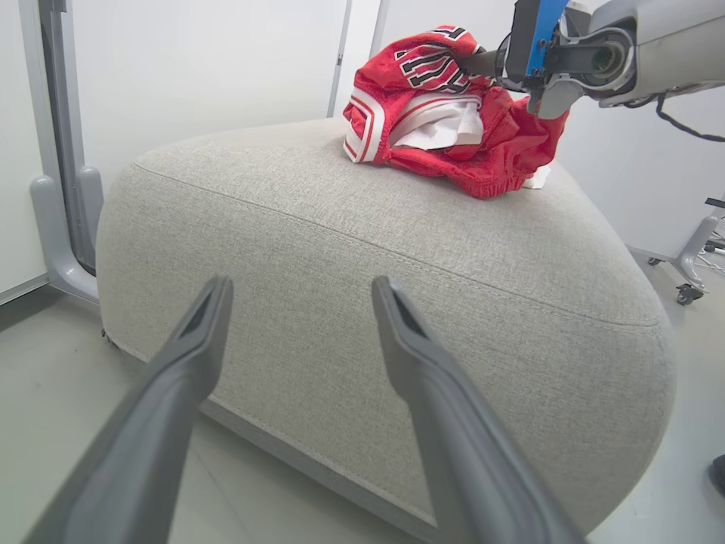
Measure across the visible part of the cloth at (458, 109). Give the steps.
Real size ≈ 20.0 cm
Edge pixels: (355, 79), (558, 138)
Size in pixels = √((558 − 355)² + (138 − 79)²) = 211 px
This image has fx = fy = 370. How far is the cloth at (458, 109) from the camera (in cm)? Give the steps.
Distance = focal length × real size ÷ size in pixels = 370 × 20.0 ÷ 211 = 35.1 cm
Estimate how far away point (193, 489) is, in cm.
42.6
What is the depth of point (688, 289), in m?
1.118
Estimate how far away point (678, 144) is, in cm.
113.2
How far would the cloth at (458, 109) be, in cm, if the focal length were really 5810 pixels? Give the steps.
Distance = focal length × real size ÷ size in pixels = 5810 × 20.0 ÷ 211 = 550.7 cm
